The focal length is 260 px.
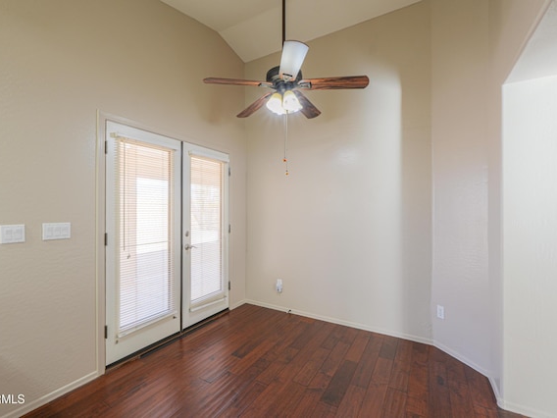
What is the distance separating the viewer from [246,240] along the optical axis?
3861mm

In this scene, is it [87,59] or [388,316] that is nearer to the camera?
[87,59]

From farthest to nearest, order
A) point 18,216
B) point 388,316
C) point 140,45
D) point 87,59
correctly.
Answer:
point 388,316 > point 140,45 > point 87,59 > point 18,216

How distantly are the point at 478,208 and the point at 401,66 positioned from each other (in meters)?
1.66

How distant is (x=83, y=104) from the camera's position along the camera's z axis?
2028 mm

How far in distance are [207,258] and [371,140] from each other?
241 cm

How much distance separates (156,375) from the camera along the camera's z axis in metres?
2.15

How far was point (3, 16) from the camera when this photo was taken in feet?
5.34

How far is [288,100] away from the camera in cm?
209

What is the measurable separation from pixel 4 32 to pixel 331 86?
90.3 inches

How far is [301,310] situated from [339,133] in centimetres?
231

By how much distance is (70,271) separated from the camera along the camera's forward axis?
1950 millimetres

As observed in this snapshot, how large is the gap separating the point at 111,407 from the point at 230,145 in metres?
2.93

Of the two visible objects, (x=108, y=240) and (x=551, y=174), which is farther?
(x=108, y=240)

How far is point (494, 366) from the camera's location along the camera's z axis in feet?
6.89

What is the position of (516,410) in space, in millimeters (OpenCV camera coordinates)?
(1638, 1392, 1856)

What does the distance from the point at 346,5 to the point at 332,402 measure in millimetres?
3800

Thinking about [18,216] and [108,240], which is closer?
[18,216]

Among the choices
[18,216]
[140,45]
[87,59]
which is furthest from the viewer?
[140,45]

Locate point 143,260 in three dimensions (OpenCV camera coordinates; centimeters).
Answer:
(-133, 50, 249)

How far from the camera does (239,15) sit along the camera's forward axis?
306 cm

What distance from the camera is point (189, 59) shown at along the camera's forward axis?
9.72 feet

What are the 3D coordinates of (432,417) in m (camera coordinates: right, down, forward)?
(1.04, 1.41, 1.80)
